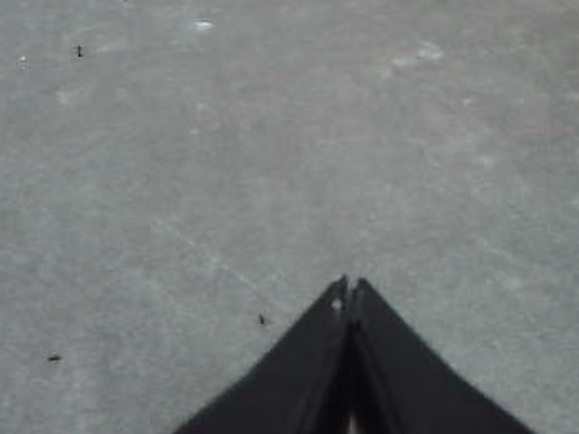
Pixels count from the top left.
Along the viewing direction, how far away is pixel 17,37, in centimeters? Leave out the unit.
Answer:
49.7
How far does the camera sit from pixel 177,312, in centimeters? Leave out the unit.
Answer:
29.1
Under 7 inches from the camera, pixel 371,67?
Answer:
No.
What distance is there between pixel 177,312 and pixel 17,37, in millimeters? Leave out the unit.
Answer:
288
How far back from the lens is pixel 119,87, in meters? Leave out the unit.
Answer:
0.432
